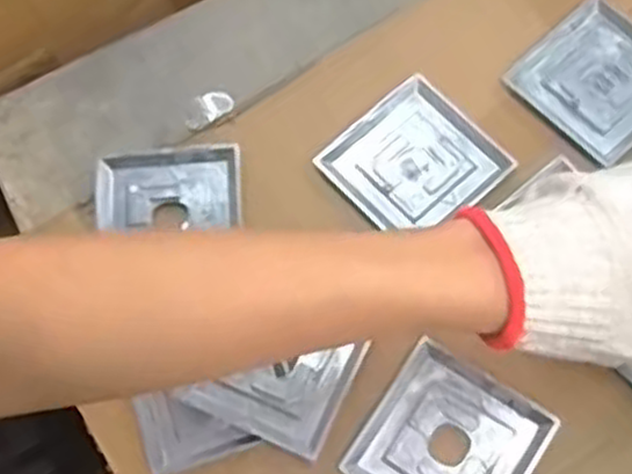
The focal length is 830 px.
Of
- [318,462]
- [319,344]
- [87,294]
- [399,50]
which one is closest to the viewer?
[87,294]

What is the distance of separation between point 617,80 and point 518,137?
75mm

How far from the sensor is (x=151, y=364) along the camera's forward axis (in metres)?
0.34

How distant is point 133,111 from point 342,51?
0.467 ft

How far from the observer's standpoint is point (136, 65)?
56.7 cm

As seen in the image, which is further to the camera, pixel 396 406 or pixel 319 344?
pixel 396 406

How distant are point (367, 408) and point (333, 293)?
0.464ft

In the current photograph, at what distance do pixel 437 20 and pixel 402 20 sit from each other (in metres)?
0.02

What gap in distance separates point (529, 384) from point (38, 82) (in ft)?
1.24

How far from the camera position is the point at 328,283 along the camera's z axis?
34.0 centimetres

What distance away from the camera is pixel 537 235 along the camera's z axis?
0.35 m

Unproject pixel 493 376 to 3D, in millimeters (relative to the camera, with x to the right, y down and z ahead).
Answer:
(101, 79, 461)

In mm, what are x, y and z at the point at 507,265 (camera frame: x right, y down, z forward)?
(82, 12, 348)

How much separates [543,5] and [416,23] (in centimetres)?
8.4

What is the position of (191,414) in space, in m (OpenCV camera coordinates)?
(-0.070, 0.101, 0.465)

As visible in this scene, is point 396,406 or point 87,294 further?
point 396,406

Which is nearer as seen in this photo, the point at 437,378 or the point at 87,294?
the point at 87,294

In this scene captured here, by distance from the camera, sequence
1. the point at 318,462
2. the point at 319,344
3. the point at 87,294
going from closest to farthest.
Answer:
the point at 87,294, the point at 319,344, the point at 318,462

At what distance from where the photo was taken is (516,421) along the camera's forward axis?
1.473 feet

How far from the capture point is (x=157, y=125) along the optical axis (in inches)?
21.80

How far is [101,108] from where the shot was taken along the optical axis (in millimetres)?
561

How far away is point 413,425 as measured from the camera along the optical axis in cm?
45.4

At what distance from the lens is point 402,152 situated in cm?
51.9
